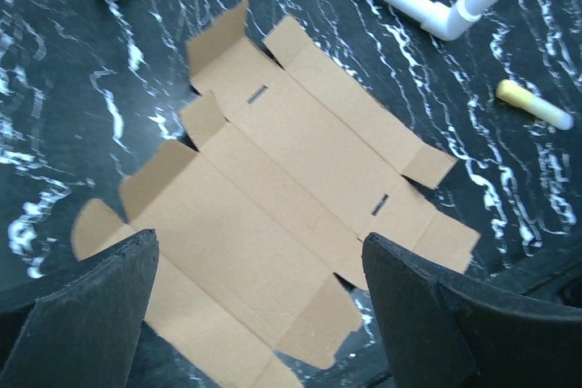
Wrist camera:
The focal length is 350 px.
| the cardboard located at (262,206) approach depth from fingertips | 12.9 centimetres |
